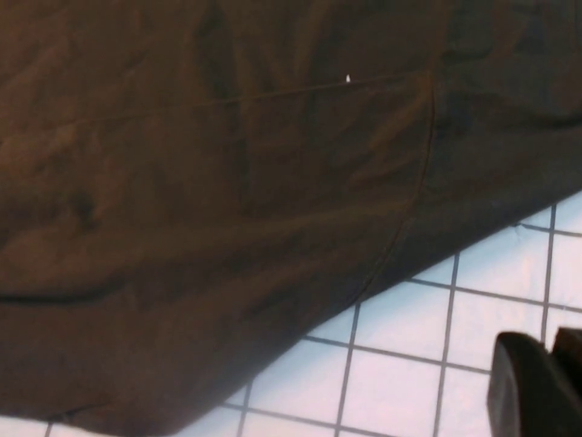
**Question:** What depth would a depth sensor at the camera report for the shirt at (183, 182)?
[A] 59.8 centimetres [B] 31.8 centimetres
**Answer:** [B] 31.8 centimetres

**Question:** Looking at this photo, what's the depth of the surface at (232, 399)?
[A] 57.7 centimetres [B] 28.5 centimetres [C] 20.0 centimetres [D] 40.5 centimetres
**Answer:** [B] 28.5 centimetres

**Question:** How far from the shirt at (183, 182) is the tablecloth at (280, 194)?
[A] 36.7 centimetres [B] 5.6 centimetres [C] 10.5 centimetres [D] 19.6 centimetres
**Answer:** [B] 5.6 centimetres

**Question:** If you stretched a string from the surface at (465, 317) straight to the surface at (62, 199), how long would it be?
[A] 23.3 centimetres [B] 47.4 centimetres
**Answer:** [A] 23.3 centimetres

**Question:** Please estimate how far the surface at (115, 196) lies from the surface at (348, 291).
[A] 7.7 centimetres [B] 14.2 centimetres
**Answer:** [B] 14.2 centimetres

